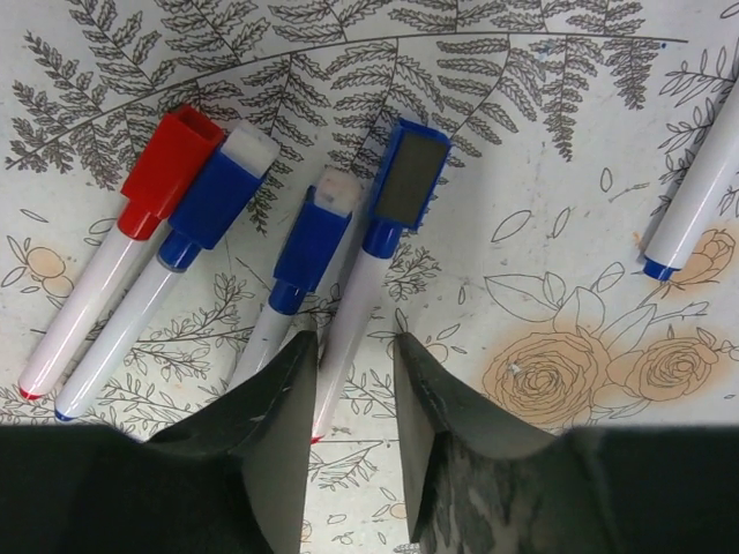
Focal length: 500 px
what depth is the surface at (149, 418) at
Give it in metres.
0.165
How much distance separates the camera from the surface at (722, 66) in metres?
0.118
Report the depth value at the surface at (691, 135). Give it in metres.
0.126
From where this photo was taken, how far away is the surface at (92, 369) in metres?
0.144
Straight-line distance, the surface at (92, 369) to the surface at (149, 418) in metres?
0.030
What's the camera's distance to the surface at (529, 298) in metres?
0.147
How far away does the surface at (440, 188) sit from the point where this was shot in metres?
0.130
